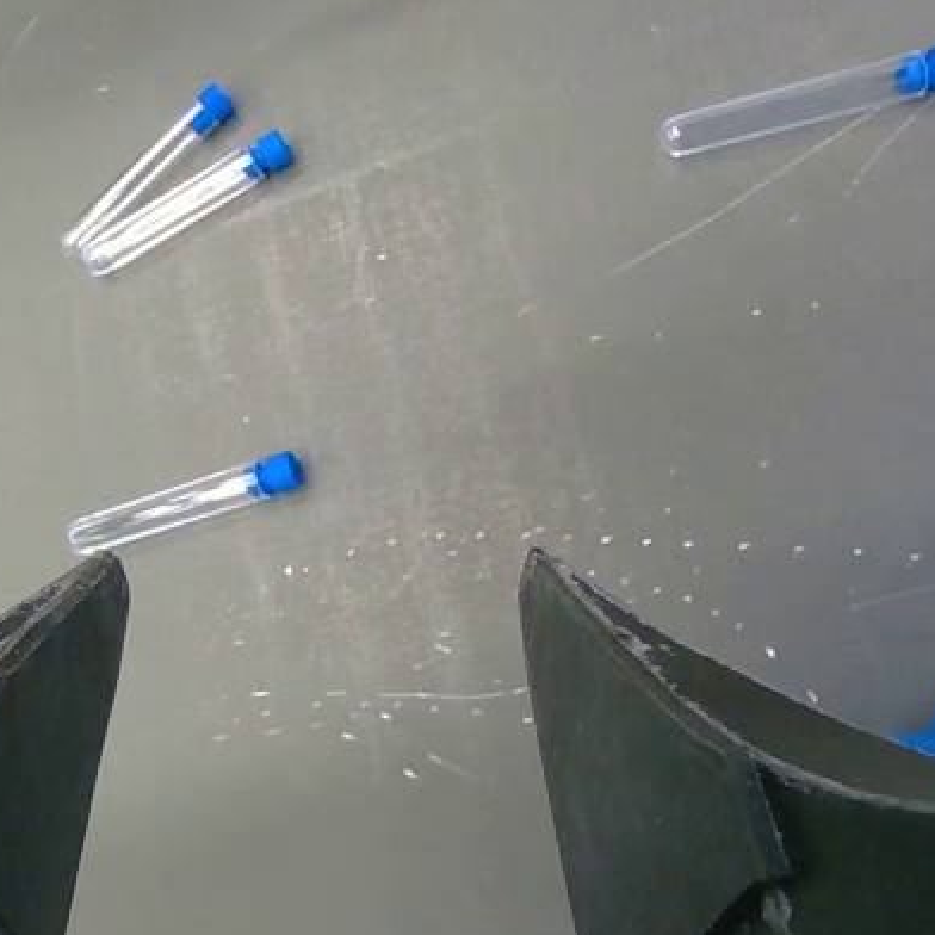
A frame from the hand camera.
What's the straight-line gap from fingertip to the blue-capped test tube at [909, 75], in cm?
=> 25.3 cm from the fingertips.
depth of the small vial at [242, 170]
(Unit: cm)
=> Depth: 33.8 cm.
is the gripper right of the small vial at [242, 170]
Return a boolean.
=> true
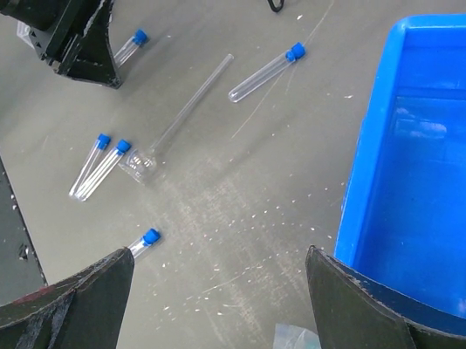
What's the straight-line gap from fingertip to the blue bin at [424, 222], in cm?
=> 19.5 cm from the fingertips.
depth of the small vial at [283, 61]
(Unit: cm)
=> Depth: 35.1 cm.
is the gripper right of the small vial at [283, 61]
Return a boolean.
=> false
